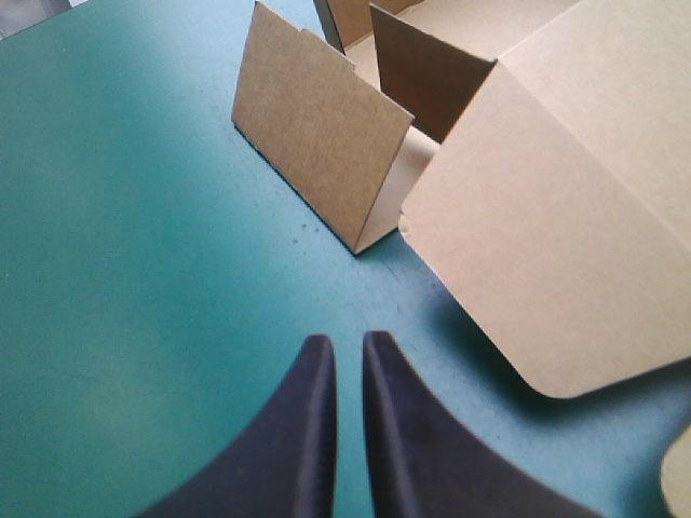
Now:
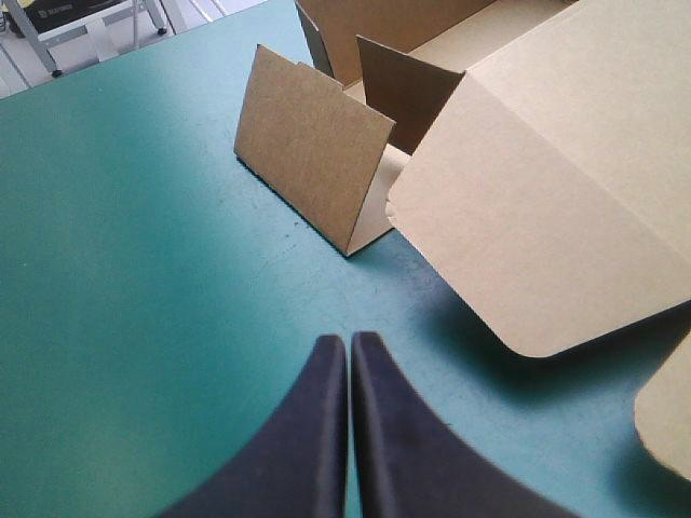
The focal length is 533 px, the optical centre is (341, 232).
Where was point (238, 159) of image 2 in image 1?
[235, 128]
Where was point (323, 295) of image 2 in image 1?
[331, 296]
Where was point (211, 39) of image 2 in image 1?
out of view
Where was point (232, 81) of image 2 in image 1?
[223, 29]
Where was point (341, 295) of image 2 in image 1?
[351, 297]
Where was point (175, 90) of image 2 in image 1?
[161, 38]
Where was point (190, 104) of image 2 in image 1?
[178, 57]
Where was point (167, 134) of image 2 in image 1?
[155, 94]
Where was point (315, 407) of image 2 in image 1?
on the gripper
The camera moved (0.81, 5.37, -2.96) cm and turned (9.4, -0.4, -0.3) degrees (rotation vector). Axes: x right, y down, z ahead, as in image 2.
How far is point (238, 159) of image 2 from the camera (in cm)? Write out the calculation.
Same point in image 1: (235, 128)
Lens distortion: small
Without the rotation = (235, 128) rotated by (-9.4, 0.4, 0.3) degrees = (241, 216)
Shift in y = 216 - 159 = 57 px
Pixels from centre = 216 - 232 = -16 px
Depth = (focal length × move down - pixels from centre × move ahead) / shift = (533 × 5.37 - (-16) × (-2.96)) / 57 = (2862.21 - 47.36) / 57 = 2814.85 / 57 = 49.4 cm
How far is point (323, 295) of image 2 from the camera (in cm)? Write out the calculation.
Same point in image 1: (331, 296)
Lens distortion: small
Without the rotation = (331, 296) rotated by (-9.4, 0.4, 0.3) degrees = (334, 387)
Shift in y = 387 - 295 = 92 px
Pixels from centre = 387 - 232 = 155 px
Depth = (focal length × move down - pixels from centre × move ahead) / shift = (533 × 5.37 - 155 × (-2.96)) / 92 = (2862.21 - (-458.8)) / 92 = 3321.01 / 92 = 36.1 cm
